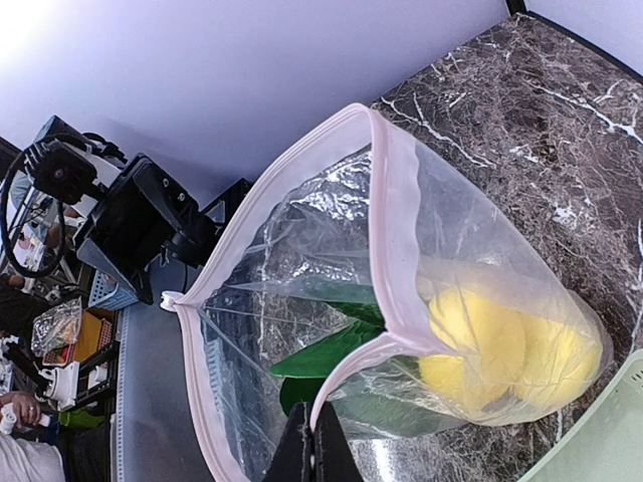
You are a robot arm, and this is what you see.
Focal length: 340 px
### What's the distance to point (227, 72) from the camera position in cm? A rough figure will do.
56

### What's the distance to point (79, 68) from the camera position in cm? A rough figure will do.
47

### What's the distance to point (533, 28) from the camera position in cm? A rough figure will do.
45

### What's the distance to point (32, 147) from the camera position in cm? A rough figure will do.
18

### What's the distance to point (526, 450) from the camera position in cm? A rough figure will do.
24

### What's the distance to point (169, 407) from the camera position in cm? A rough figure will do.
57

### What distance is there between point (169, 407) and point (32, 147) in cm? A rough figure will do.
56

